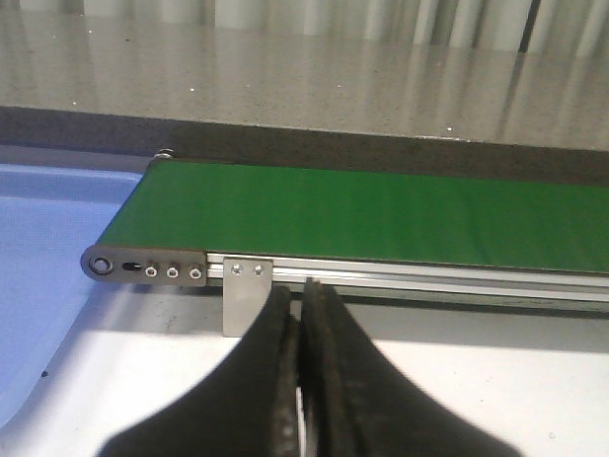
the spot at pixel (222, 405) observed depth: 69 mm.
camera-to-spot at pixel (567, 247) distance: 364 mm.
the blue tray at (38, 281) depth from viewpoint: 391 mm.
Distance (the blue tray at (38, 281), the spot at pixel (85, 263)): 97 mm.
